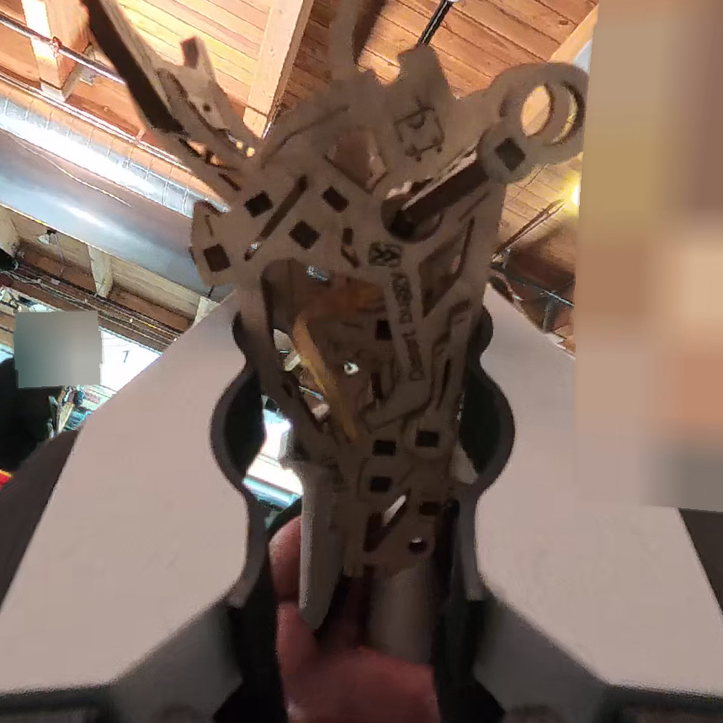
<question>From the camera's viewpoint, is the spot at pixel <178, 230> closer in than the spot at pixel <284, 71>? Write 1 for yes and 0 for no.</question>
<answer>0</answer>
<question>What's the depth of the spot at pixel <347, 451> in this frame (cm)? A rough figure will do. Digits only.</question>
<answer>12</answer>
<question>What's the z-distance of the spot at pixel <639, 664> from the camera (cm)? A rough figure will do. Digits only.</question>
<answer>6</answer>
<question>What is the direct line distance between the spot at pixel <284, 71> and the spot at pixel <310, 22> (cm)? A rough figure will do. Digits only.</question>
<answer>37</answer>
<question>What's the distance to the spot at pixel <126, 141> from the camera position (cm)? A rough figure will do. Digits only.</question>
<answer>404</answer>
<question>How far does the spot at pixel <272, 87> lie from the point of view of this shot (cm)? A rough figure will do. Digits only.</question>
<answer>351</answer>
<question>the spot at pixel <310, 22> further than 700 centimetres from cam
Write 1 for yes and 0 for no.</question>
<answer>0</answer>
